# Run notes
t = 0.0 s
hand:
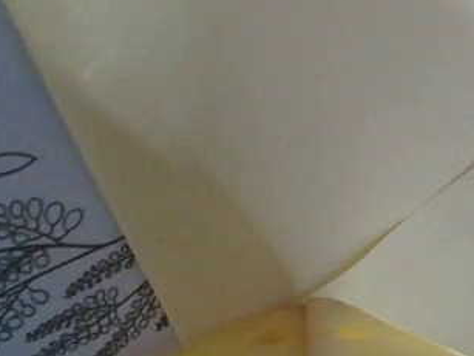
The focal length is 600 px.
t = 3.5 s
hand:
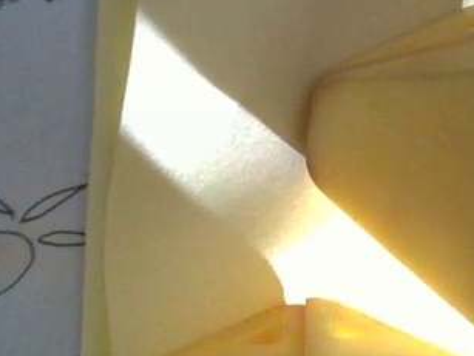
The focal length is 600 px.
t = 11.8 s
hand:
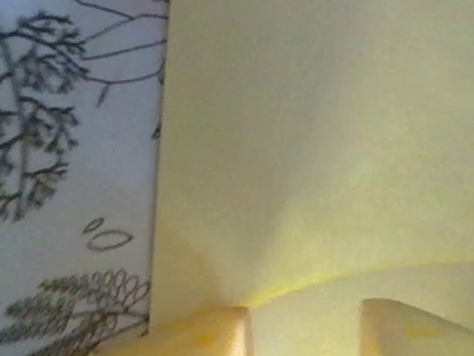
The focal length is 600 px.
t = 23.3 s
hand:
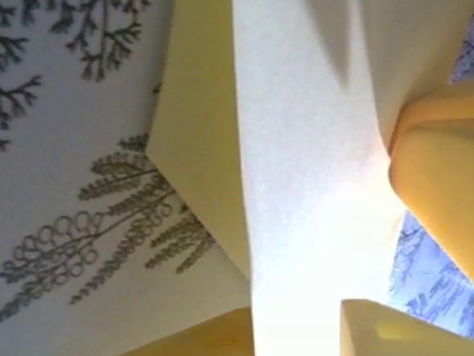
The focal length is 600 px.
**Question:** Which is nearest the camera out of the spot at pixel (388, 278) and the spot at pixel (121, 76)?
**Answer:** When the spot at pixel (388, 278) and the spot at pixel (121, 76) are compared by distance to the camera, the closer is the spot at pixel (121, 76).

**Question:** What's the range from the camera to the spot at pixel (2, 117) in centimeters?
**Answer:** In this image, the depth of the spot at pixel (2, 117) is roughly 6.3 cm.

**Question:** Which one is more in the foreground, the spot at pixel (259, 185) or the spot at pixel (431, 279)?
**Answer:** Weighing the spot at pixel (259, 185) against the spot at pixel (431, 279) for camera distance, the nearer is the spot at pixel (259, 185).

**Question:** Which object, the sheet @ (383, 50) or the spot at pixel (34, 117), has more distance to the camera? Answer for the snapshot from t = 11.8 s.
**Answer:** Measured from the camera, the farther of the sheet @ (383, 50) and the spot at pixel (34, 117) is the sheet @ (383, 50).

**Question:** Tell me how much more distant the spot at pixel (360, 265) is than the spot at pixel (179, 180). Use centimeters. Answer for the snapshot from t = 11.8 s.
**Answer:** Subtracting the depth of the spot at pixel (179, 180) from that of the spot at pixel (360, 265) gives 3.3 cm.

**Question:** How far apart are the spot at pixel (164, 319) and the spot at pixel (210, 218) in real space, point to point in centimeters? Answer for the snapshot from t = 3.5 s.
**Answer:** distance from the spot at pixel (164, 319) to the spot at pixel (210, 218) is roughly 1.5 cm

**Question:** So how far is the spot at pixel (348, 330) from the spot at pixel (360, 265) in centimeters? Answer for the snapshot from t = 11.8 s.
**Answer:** Measured point to point, the spot at pixel (348, 330) and the spot at pixel (360, 265) are 1.3 cm apart.

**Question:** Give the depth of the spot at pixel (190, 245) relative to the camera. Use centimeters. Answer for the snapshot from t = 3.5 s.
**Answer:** Along the camera's viewing axis, the spot at pixel (190, 245) is 8.0 cm out.

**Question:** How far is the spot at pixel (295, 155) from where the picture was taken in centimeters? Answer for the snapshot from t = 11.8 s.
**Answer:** The distance between the lens and the spot at pixel (295, 155) is 9.8 cm.

